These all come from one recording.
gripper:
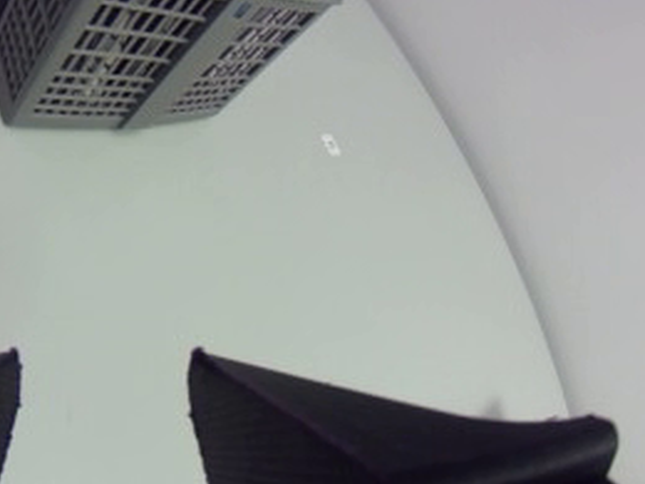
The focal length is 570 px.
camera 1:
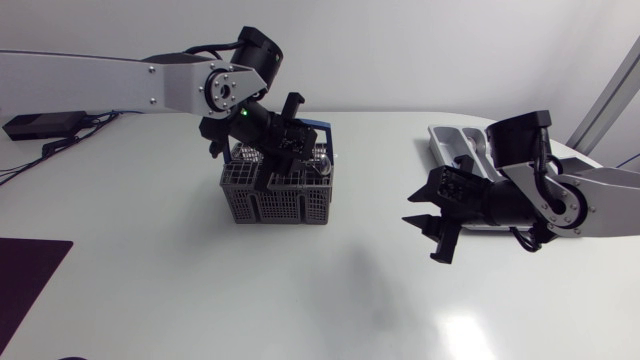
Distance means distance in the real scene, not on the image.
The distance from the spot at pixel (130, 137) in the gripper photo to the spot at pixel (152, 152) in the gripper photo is 1.5 cm.
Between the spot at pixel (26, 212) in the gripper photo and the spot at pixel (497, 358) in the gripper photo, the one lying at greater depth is the spot at pixel (497, 358) in the gripper photo.
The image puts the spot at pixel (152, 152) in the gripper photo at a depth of 30.0 cm.
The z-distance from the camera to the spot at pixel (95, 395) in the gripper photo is 21.9 cm.
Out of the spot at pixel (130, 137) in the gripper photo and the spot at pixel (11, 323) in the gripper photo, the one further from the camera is the spot at pixel (130, 137) in the gripper photo.
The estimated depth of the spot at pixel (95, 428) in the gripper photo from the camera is 21.2 cm.
